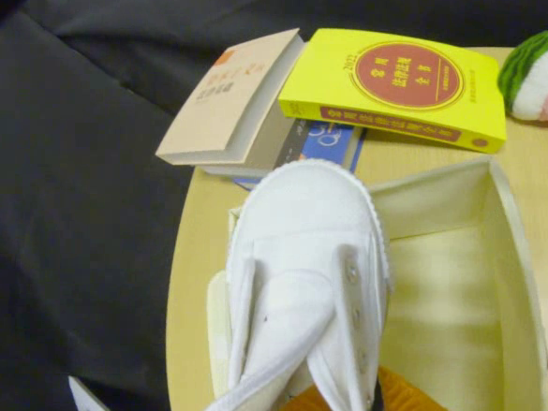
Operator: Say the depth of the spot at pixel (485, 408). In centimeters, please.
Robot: 17
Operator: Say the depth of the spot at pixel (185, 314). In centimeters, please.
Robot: 46
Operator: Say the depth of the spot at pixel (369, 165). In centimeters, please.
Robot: 38
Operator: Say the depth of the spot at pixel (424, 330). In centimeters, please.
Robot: 25
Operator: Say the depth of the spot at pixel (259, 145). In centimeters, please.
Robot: 37
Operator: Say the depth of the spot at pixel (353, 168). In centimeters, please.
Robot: 38
